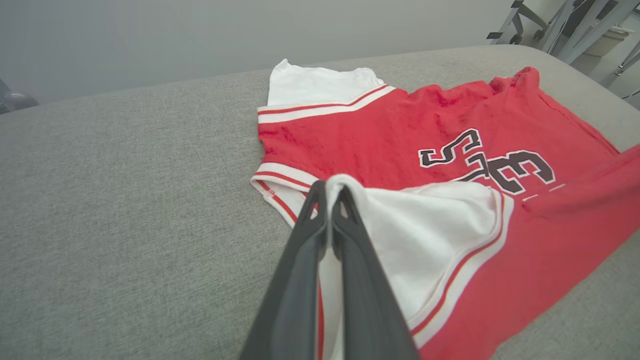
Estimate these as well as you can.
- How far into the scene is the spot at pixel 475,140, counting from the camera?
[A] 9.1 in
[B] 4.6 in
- A
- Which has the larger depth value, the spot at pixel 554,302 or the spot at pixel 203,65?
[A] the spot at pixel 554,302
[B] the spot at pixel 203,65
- B
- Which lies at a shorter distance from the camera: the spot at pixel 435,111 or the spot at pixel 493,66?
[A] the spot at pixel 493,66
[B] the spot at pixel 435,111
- B
